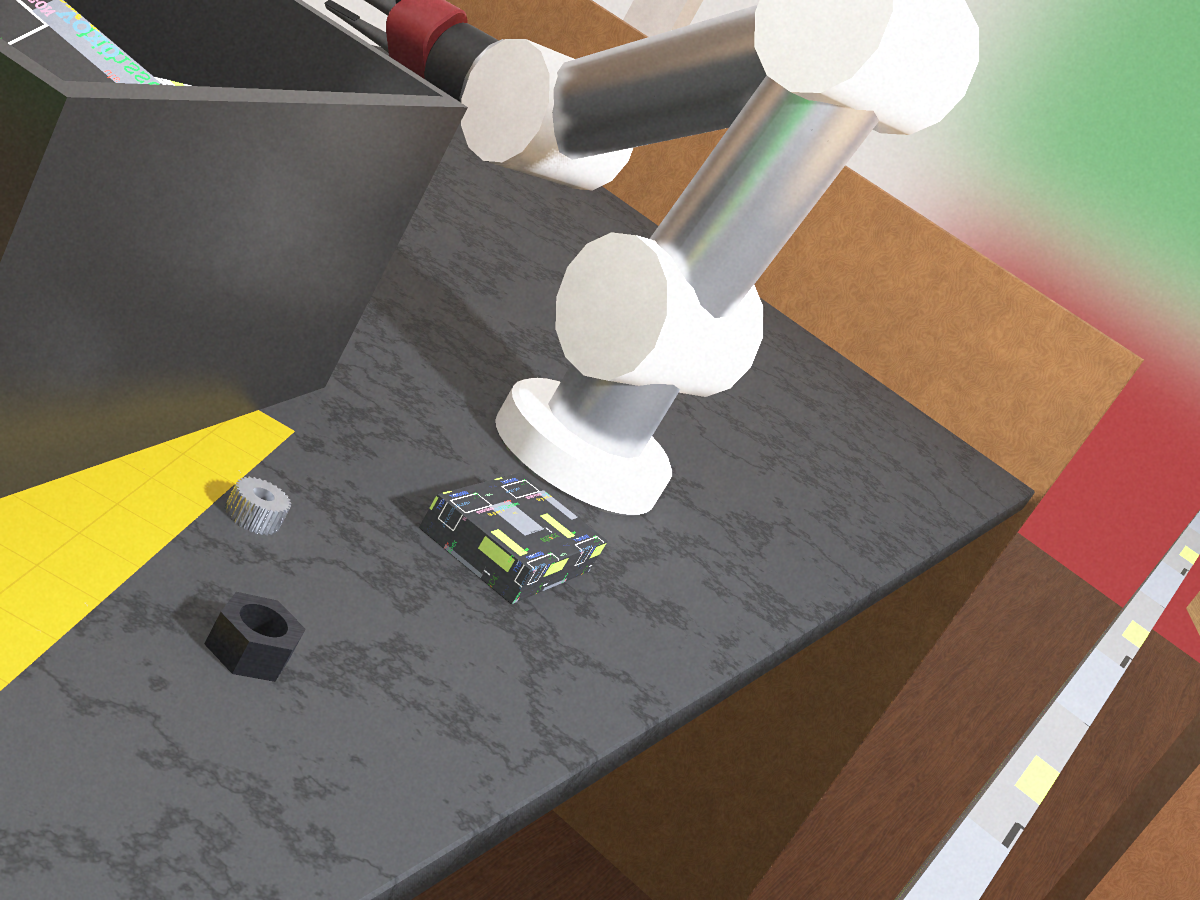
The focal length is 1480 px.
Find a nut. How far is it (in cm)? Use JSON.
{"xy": [254, 636], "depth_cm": 69.8}
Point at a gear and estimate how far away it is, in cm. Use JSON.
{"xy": [257, 505], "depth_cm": 81.1}
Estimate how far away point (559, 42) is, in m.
2.09
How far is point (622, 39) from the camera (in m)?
2.05
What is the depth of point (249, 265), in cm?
81.2
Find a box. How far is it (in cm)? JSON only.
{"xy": [512, 535], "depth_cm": 91.5}
